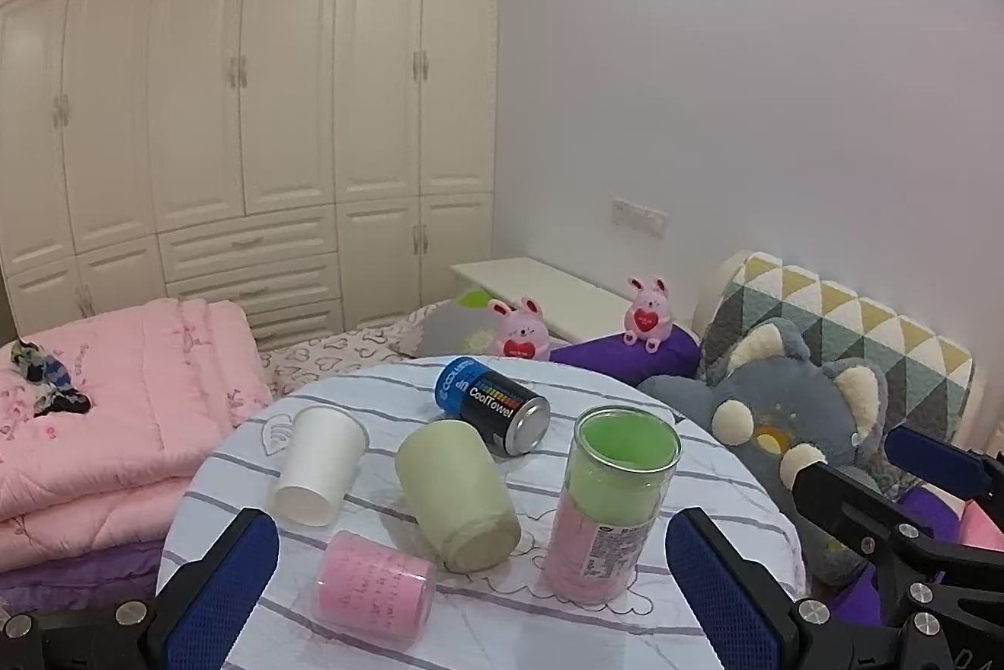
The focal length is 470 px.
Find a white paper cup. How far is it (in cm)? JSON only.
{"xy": [328, 440], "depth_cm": 37.7}
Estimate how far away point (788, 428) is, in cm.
73.0
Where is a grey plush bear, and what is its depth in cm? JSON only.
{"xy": [785, 413], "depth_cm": 74.0}
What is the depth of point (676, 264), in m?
1.365
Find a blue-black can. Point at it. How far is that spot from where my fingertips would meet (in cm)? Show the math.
Where the fingertips would meet: pixel (467, 499), depth ≈ 13.1 cm
Blue-black can: pixel (506, 413), depth ≈ 43.1 cm
Ahead = object depth − fingertip depth = 43.1 − 13.1 = 30.0 cm
Right of the fingertips ≈ 3.6 cm
Down from the fingertips ≈ -0.1 cm
Total distance = √(ahead² + right² + down²) = √(30.0² + 3.6² + (-0.1)²) = 30.2 cm
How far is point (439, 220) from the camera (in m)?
2.155
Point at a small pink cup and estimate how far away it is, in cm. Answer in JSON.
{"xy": [375, 592], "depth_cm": 25.6}
